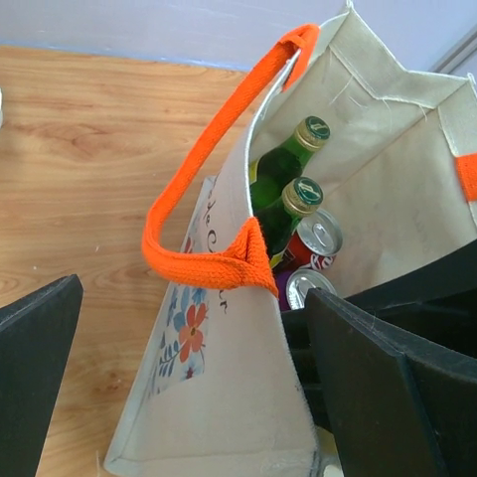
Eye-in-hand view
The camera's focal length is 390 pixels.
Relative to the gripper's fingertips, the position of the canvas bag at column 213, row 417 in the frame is lower.
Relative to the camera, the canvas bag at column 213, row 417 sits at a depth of 0.197 metres.
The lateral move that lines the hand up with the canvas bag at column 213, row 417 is 0.011 metres to the right.
